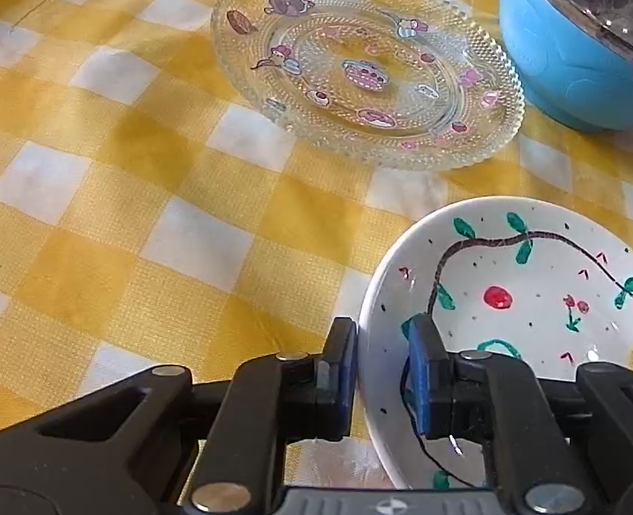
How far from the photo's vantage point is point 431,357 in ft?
0.37

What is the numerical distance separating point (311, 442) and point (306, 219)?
81 mm

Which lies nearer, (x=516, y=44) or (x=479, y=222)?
(x=479, y=222)

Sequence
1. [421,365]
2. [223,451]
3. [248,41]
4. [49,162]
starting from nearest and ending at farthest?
[223,451]
[421,365]
[49,162]
[248,41]

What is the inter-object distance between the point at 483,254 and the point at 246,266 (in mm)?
82

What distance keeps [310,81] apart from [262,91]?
25 mm

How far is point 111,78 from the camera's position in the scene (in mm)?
210

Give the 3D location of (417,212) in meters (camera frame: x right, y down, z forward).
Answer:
(0.038, -0.017, 0.214)

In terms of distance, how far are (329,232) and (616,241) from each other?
0.12 metres

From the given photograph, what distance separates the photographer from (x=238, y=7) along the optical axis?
251 mm

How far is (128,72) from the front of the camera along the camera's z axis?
21.4cm

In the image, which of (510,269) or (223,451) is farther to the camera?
(510,269)

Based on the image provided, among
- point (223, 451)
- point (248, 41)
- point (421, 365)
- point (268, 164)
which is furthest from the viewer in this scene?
point (248, 41)

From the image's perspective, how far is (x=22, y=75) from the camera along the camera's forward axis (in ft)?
0.67

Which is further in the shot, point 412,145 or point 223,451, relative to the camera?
point 412,145

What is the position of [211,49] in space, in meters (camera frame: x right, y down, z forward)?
(-0.048, -0.090, 0.238)

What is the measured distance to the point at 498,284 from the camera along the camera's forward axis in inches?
7.56

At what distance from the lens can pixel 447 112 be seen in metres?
0.25

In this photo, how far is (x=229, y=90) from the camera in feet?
0.75

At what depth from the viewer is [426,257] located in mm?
185

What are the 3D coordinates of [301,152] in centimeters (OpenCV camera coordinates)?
(-0.6, -4.0, 21.7)

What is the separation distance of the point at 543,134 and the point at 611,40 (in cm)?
6.7

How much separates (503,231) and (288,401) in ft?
0.43
